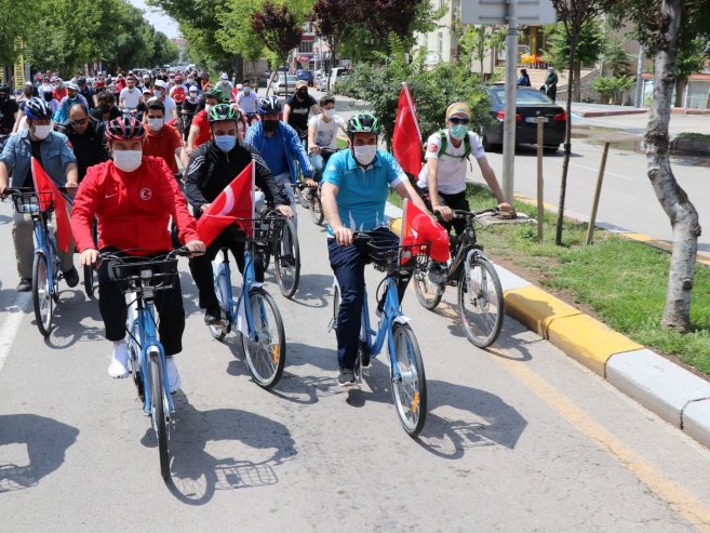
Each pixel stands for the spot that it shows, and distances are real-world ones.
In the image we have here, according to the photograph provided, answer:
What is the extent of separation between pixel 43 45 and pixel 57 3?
843 cm

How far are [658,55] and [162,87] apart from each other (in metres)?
11.8

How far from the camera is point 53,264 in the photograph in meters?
7.69

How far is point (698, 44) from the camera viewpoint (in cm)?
2365

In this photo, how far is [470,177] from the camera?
16.4m

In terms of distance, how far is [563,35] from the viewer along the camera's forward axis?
40712 mm

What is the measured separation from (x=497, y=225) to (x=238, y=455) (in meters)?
6.86

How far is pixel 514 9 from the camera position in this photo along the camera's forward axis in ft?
35.1

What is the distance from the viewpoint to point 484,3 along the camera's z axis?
10702 mm

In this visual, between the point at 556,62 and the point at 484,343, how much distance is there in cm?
4009

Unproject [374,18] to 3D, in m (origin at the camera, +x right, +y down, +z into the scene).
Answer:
(0.72, -9.15, 29.99)

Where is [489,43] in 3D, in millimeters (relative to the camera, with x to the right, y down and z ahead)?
(3017, -5015, 18303)

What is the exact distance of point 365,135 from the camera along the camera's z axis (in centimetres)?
560

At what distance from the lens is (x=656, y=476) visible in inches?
178

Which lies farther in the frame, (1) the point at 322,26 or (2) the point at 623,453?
(1) the point at 322,26

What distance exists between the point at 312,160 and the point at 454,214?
5.46 m

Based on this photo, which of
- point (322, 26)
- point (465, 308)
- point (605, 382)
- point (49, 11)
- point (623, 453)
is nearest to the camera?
point (623, 453)

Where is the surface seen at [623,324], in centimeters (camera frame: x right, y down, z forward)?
(216, 47, 658)

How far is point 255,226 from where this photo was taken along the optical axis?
6000mm

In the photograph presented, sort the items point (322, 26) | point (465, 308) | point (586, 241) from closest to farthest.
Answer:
point (465, 308) < point (586, 241) < point (322, 26)

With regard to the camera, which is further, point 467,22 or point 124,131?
point 467,22

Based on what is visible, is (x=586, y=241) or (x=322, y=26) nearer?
(x=586, y=241)

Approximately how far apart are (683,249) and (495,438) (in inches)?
94.5
